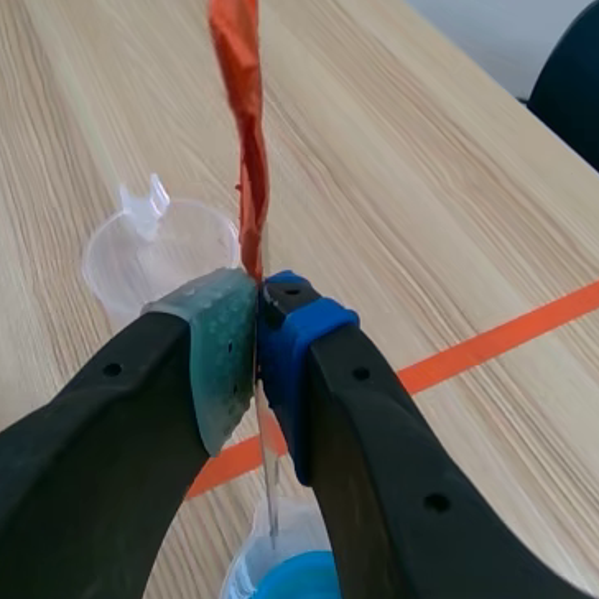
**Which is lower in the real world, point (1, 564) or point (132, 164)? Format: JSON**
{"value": "point (132, 164)"}

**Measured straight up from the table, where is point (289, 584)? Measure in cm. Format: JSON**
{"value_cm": 4.6}

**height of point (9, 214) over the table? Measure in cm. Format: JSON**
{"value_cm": 0.0}

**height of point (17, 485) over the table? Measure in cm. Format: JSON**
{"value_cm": 32.4}

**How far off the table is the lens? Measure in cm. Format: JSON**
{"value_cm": 38.9}

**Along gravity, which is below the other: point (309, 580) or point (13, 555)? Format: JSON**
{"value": "point (309, 580)"}

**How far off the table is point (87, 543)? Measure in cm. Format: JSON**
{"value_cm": 30.9}

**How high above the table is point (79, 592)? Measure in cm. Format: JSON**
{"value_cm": 30.7}

